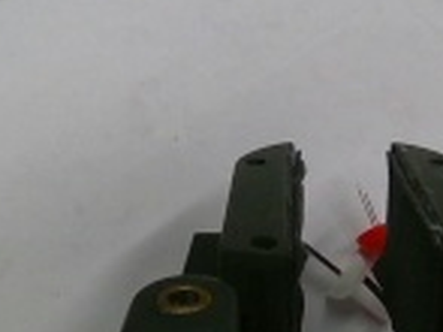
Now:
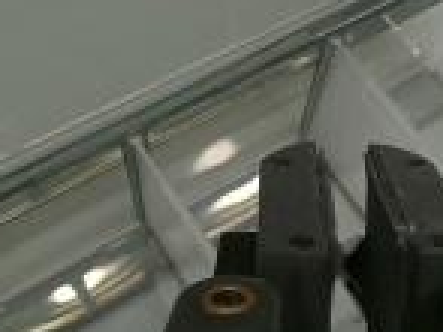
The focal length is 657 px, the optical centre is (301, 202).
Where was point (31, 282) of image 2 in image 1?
out of view
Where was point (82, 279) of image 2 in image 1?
out of view
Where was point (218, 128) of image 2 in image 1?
out of view
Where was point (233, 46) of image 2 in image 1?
out of view
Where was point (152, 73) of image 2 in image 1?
out of view
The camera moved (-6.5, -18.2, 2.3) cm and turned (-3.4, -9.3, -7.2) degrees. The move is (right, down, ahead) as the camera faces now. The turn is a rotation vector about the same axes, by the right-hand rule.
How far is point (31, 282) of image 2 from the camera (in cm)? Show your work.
In image 1: out of view, so can't triangulate
Depth by eye ≈ 15.0 cm
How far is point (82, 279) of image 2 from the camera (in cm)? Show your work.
In image 1: out of view, so can't triangulate
Depth by eye ≈ 15.2 cm
